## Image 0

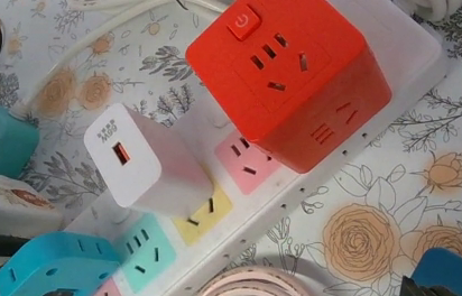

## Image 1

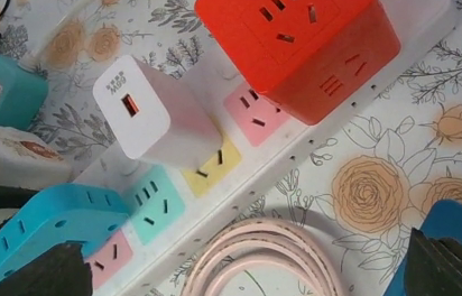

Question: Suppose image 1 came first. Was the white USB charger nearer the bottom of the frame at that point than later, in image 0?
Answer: No.

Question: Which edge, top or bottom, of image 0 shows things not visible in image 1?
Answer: Top.

